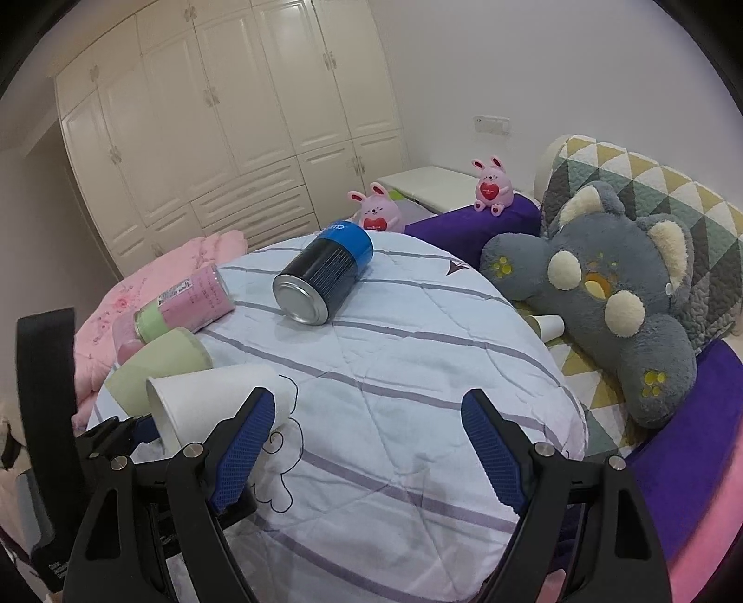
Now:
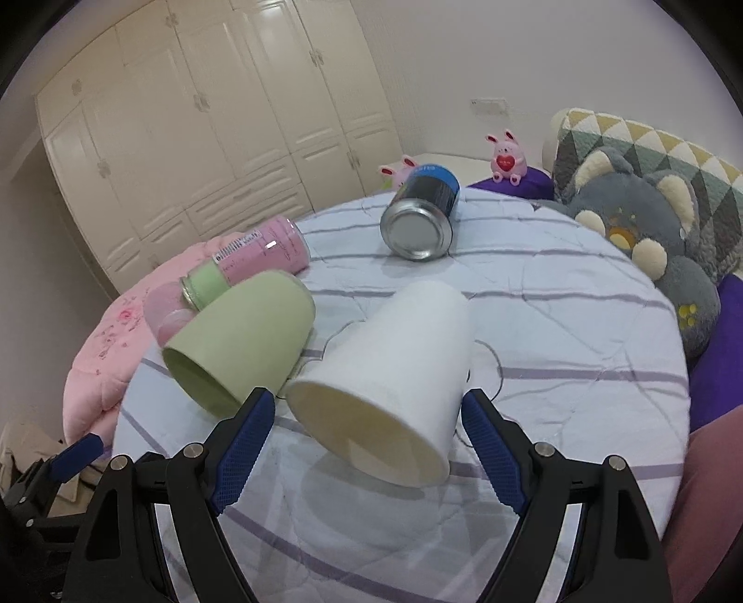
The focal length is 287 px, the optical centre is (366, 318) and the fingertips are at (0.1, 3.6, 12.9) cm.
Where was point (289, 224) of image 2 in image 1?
[214, 273]
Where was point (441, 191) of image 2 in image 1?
[332, 259]
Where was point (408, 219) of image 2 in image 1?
[288, 291]
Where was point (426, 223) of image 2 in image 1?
[302, 298]
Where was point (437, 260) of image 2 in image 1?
[319, 327]
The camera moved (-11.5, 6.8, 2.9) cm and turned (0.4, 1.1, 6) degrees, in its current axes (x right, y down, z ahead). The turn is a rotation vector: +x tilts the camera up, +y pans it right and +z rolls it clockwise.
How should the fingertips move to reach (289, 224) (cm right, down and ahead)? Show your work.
In image 1: (214, 273)
Lens distortion: too large to triangulate
Estimated depth ≈ 27.5 cm
Right of the camera ≈ -7.8 cm
Down from the camera ≈ -9.6 cm
From the fingertips = (right, down, depth) - fingertips = (-7.8, -9.6, 27.5) - (0.1, 3.6, 12.9) = (-7.9, -13.2, 14.6) cm
Is that point where the fingertips would close? no
